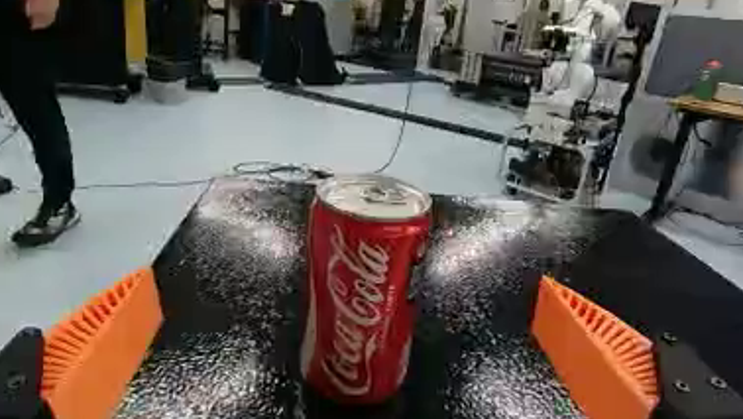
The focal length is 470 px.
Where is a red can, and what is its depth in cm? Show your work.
Pixel: (370, 221)
Edge pixels: (310, 281), (413, 298)
Span in pixels = √((413 − 310)² + (298 − 281)²) = 104 px
True span ≈ 5.6 cm
Distance from the camera = focal length × true span / span in pixels = 470 × 5.6 / 104 = 25.3 cm
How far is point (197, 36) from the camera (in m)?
4.58
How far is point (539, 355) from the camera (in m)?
0.31
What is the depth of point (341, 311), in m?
0.25
